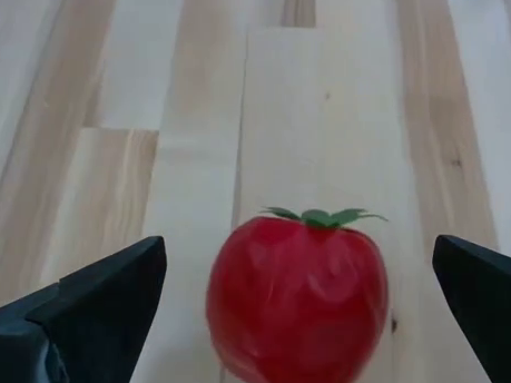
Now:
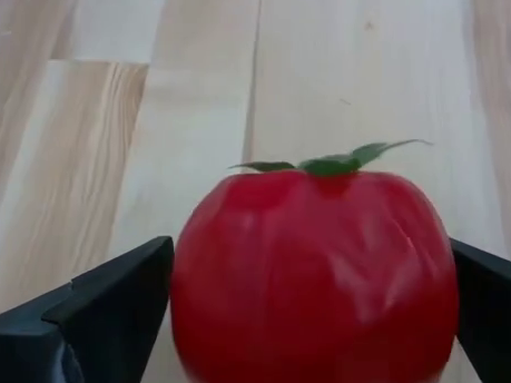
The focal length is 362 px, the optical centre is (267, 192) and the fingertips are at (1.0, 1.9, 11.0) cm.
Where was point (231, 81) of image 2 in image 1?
[222, 143]
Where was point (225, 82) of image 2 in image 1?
[218, 144]
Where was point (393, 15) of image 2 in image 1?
[346, 87]
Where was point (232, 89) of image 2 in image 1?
[223, 149]
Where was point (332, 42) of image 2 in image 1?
[300, 110]
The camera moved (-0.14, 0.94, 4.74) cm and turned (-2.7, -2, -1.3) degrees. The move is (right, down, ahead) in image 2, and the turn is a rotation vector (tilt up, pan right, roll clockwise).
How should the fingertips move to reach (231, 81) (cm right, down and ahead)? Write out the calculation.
In image 1: (222, 143)
Lens distortion: small
With the camera's turn undone = (222, 143) rotated by (2.7, 2, 1.3) degrees = (236, 125)
Shift in y = 125 - 81 = 44 px
Pixels from centre = 125 - 192 = -67 px
Depth = (focal length · move down - pixels from centre · move ahead) / shift = (362 · 0.94 - (-67) · 4.74) / 44 = (340.28 - (-317.58)) / 44 = 657.86 / 44 = 15.0 cm
Right of the camera = (x - centre x) · depth / focal length = (231 - 267) · 15.0 / 362 = -1.5 cm
Down from the camera = (y - centre y) · depth / focal length = (81 - 192) · 15.0 / 362 = -4.6 cm
Offset = (right, down, depth) - fingertips = (-1.5, -4.6, 15.0) - (1.0, 1.9, 11.0) = (-2.5, -6.5, 4.0) cm
Between the fingers? no
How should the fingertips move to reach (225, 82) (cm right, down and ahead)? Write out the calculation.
In image 1: (218, 144)
Lens distortion: small
With the camera's turn undone = (218, 144) rotated by (2.7, 2, 1.3) degrees = (232, 126)
Shift in y = 126 - 82 = 44 px
Pixels from centre = 126 - 192 = -66 px
Depth = (focal length · move down - pixels from centre · move ahead) / shift = (362 · 0.94 - (-66) · 4.74) / 44 = (340.28 - (-312.84)) / 44 = 653.12 / 44 = 14.8 cm
Right of the camera = (x - centre x) · depth / focal length = (225 - 267) · 14.8 / 362 = -1.7 cm
Down from the camera = (y - centre y) · depth / focal length = (82 - 192) · 14.8 / 362 = -4.5 cm
Offset = (right, down, depth) - fingertips = (-1.7, -4.5, 14.8) - (1.0, 1.9, 11.0) = (-2.7, -6.4, 3.8) cm
Between the fingers? no
